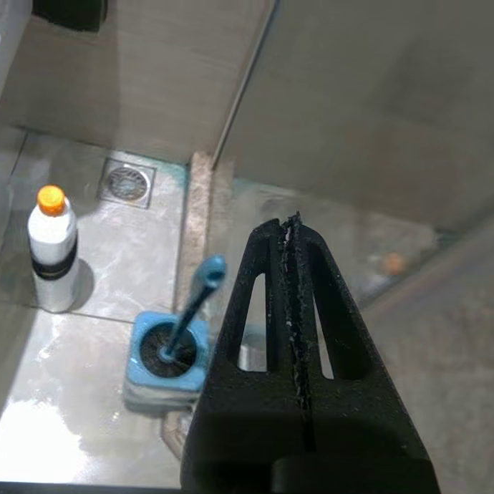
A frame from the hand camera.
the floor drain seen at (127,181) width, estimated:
9.7 cm
